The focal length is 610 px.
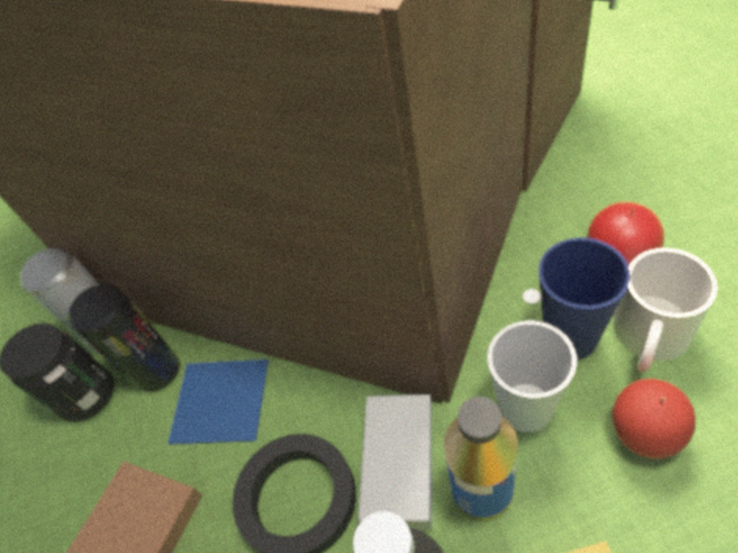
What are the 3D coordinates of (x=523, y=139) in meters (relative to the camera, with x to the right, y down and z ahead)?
(0.174, -0.154, 0.677)

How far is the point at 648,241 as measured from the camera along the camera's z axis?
0.602m

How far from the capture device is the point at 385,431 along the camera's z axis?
0.559 meters

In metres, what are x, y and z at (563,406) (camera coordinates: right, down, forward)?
(0.190, 0.127, 0.579)

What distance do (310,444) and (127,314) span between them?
209 millimetres

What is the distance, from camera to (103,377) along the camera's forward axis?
655 mm

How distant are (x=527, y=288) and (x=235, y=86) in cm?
42.2

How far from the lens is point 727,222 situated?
67.4 centimetres

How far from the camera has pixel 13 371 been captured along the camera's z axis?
0.583 metres

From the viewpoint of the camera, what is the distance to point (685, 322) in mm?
533

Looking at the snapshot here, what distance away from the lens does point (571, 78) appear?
0.766 metres

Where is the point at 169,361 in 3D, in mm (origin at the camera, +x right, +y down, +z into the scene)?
(-209, 90, 655)

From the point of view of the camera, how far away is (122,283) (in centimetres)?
65.8

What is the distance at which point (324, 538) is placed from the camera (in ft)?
1.713
